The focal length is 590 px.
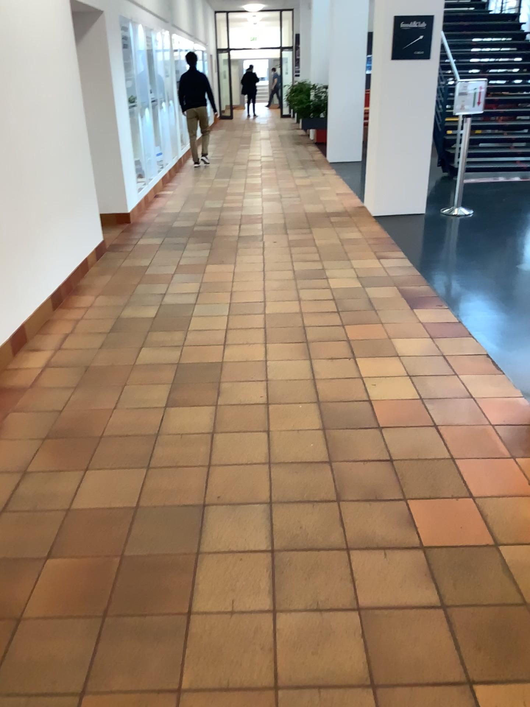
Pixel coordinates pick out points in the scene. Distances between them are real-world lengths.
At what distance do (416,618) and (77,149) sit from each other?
4464 millimetres

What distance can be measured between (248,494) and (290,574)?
438 millimetres

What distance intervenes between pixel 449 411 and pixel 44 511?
1.82 metres

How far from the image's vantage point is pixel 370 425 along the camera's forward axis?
268cm

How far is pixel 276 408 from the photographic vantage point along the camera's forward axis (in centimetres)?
284

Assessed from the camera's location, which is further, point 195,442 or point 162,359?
point 162,359

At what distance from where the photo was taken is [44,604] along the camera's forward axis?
1.79 metres

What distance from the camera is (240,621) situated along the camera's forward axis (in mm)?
1714

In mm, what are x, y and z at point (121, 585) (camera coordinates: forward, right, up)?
(1852, -449, -756)

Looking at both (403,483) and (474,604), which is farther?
(403,483)

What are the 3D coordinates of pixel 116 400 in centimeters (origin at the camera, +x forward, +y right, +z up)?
(294, -74, -27)

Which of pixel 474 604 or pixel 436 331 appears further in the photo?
pixel 436 331

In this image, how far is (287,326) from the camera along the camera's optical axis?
3.78 metres

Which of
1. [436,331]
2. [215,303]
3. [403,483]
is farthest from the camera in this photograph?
[215,303]

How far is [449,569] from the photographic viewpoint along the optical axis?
1.88 meters

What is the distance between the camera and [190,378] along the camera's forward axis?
314 cm

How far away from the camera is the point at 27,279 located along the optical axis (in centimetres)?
368

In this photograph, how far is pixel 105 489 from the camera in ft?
7.56

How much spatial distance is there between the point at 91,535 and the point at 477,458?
155cm

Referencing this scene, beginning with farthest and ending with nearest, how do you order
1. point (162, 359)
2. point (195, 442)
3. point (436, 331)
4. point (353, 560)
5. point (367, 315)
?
1. point (367, 315)
2. point (436, 331)
3. point (162, 359)
4. point (195, 442)
5. point (353, 560)

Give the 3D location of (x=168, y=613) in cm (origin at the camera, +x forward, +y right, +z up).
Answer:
(175, -28, -80)

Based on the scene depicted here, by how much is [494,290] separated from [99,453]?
120 inches

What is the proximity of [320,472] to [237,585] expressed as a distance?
66cm
